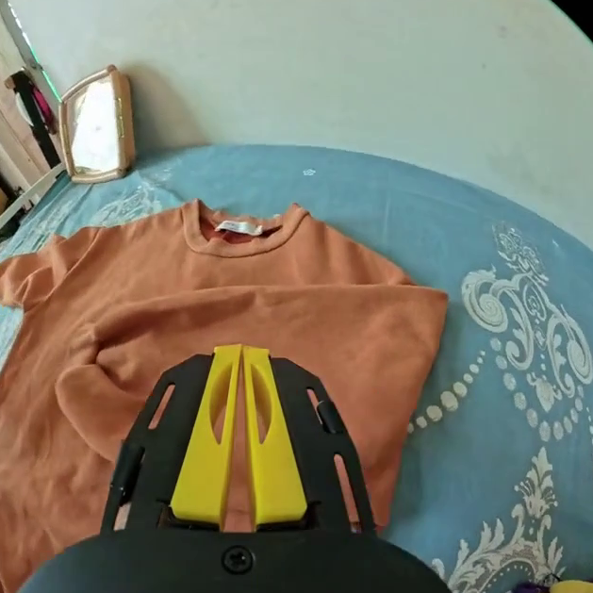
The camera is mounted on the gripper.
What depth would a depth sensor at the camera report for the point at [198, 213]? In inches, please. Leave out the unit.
15.5
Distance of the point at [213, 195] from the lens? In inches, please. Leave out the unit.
18.0
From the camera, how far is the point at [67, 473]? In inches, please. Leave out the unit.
6.3
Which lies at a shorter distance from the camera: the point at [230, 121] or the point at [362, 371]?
point at [362, 371]
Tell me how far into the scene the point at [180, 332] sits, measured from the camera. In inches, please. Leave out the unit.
10.2
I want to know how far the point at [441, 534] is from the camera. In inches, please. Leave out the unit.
5.6
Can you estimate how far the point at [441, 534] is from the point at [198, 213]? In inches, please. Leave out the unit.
19.2
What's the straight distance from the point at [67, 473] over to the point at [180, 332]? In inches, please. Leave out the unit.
8.0
